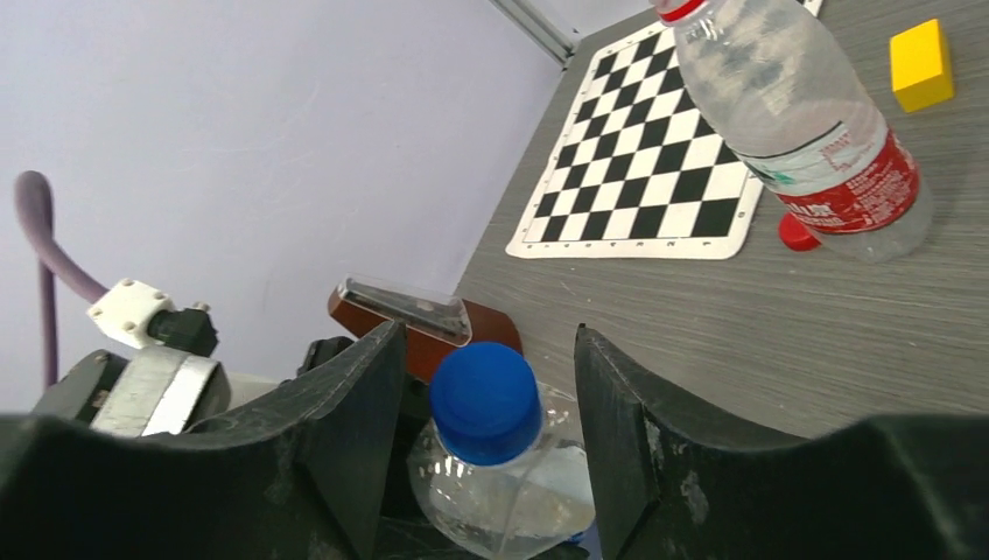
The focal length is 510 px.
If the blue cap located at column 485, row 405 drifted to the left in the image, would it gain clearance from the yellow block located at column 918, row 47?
yes

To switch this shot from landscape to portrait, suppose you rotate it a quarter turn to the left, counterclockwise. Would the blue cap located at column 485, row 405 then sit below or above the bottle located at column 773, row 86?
below

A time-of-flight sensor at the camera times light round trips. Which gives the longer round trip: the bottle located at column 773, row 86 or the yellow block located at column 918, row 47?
the yellow block

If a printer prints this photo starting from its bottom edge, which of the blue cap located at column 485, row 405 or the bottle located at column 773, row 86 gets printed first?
the blue cap

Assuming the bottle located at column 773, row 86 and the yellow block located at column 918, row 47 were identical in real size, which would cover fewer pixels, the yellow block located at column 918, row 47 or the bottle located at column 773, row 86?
the yellow block

